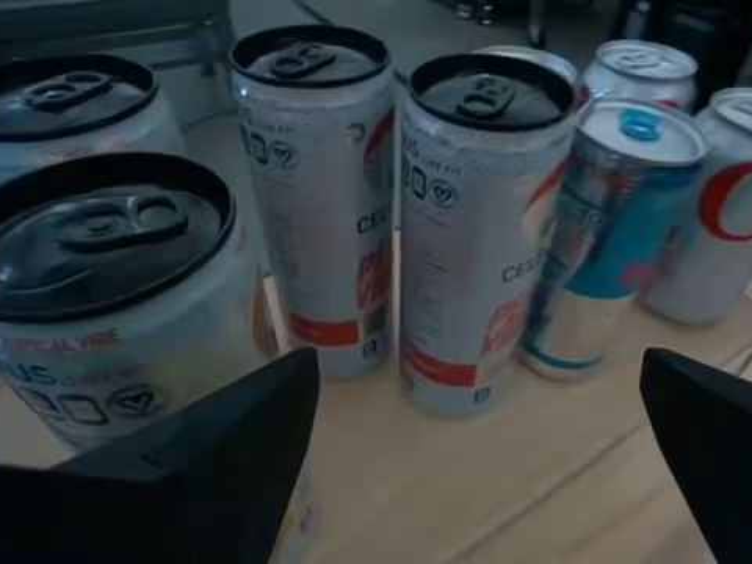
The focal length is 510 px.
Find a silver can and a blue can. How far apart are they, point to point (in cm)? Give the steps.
Silver can: pixel (94, 298), depth: about 9.2 cm
Blue can: pixel (611, 235), depth: about 20.2 cm
Offset in the image plane: about 13.3 cm
Depth offset = 20.2 - 9.2 = 11.0 cm
Distance = sqrt(offset in the image plane^2 + depth offset^2) = sqrt(13.3^2 + 11.0^2) = 17.3 cm
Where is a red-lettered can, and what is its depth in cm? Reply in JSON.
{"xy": [729, 198], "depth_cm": 24.1}
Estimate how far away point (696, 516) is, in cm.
8.9
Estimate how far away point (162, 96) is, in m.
0.15
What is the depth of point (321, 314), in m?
0.22
